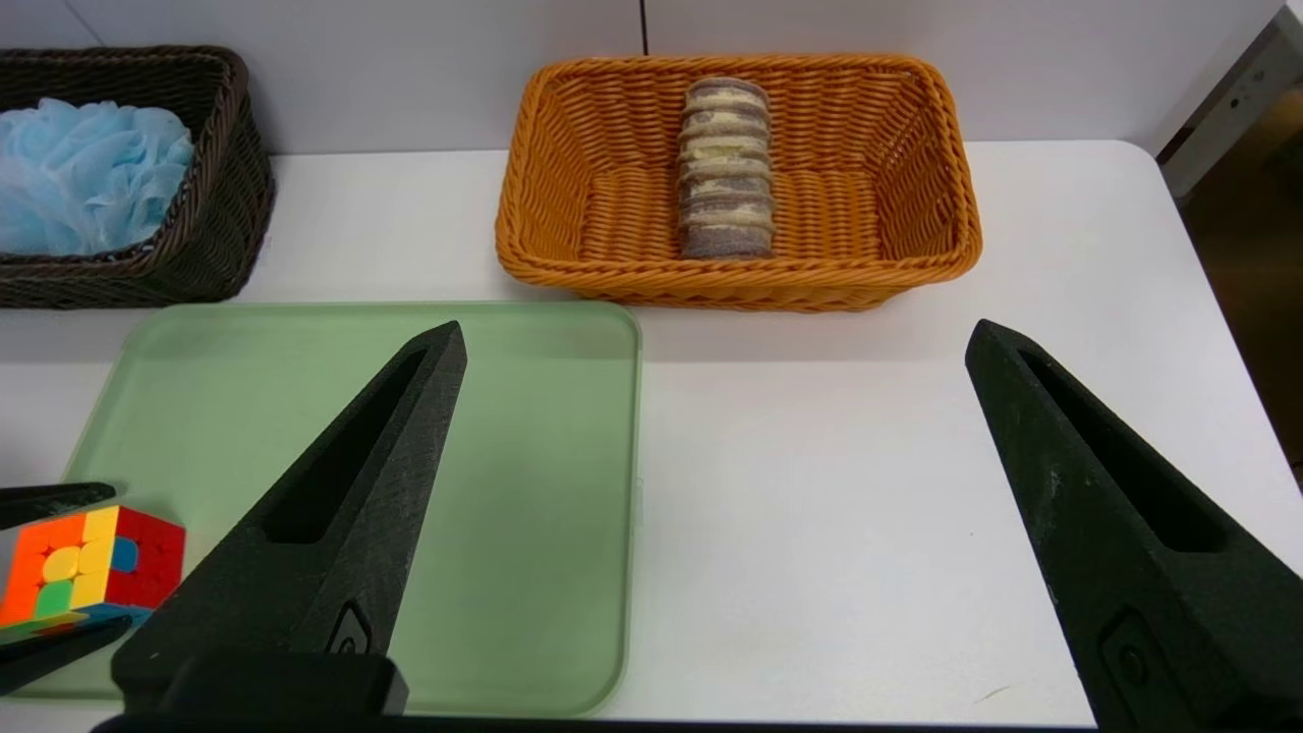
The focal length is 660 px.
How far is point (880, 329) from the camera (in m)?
0.467
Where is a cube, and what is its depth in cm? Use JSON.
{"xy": [93, 559], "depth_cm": 35.7}
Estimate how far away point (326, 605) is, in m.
0.068
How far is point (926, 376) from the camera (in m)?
0.446
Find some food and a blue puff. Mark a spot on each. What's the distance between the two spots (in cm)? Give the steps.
Food: pixel (725, 169), depth: about 44.9 cm
Blue puff: pixel (86, 173), depth: about 43.1 cm
Difference in the image plane: about 42.3 cm
Depth difference = 44.9 - 43.1 = 1.8 cm
Straight-line distance = sqrt(difference in the image plane^2 + depth difference^2) = sqrt(42.3^2 + 1.8^2) = 42.3 cm
